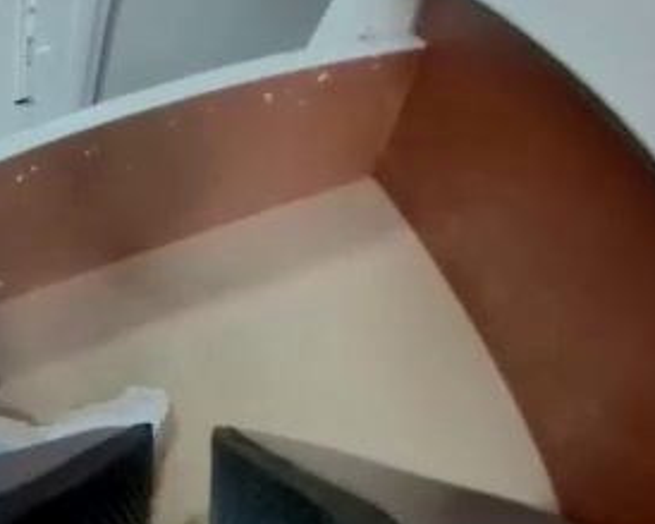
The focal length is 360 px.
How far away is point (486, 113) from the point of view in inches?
6.55

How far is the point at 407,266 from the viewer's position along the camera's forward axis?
0.232 m

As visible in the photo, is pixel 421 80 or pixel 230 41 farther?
pixel 230 41

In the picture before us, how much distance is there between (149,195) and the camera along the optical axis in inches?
6.11

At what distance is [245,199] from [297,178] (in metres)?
0.033

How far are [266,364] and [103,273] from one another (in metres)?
0.106

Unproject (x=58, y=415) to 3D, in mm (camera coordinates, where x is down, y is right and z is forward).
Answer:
(83, -131, 142)

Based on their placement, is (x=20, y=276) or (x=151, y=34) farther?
(x=151, y=34)

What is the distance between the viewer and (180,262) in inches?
7.64

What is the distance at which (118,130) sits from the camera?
117mm

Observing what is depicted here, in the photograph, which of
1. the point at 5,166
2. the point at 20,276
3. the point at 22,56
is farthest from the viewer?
the point at 22,56

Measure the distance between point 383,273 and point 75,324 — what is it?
18.1 centimetres

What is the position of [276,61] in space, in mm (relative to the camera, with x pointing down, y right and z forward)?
(-86, -17, 143)

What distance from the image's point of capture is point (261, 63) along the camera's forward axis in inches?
5.56

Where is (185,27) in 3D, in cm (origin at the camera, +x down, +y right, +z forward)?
(-31.3, -16.4, 39.8)

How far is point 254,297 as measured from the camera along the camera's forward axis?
0.648ft

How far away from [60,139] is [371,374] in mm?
186

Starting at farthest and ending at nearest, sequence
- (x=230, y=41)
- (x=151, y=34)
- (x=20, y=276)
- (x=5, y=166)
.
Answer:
(x=230, y=41) → (x=151, y=34) → (x=20, y=276) → (x=5, y=166)

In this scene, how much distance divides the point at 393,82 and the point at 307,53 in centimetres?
5.3

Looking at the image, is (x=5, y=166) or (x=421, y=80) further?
(x=421, y=80)

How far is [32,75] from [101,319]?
0.753 m

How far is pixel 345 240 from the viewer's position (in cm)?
22.8

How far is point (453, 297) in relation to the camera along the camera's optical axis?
231mm
